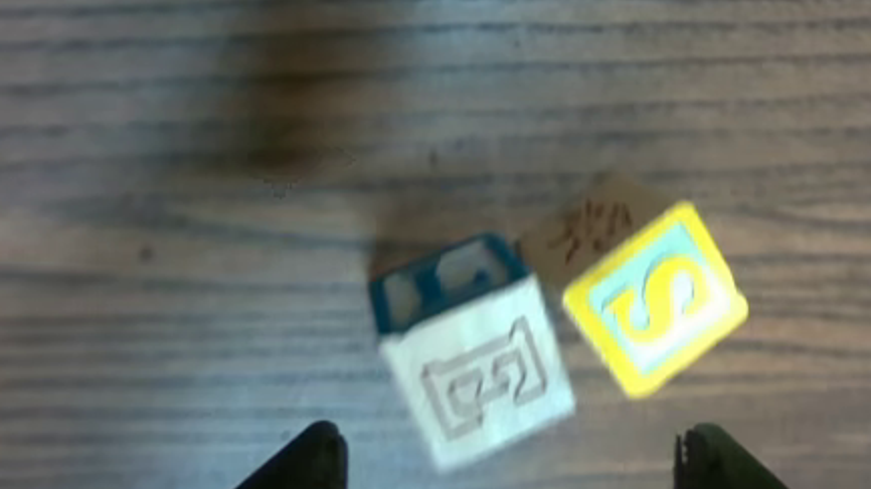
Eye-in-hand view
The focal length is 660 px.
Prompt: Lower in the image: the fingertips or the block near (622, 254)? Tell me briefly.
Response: In the image, the fingertips appear lower than the block near (622, 254).

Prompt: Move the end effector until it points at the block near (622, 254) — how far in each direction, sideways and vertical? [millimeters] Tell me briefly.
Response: I'd say 22 millimetres right and 16 millimetres up.

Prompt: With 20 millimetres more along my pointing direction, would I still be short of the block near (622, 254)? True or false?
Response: true

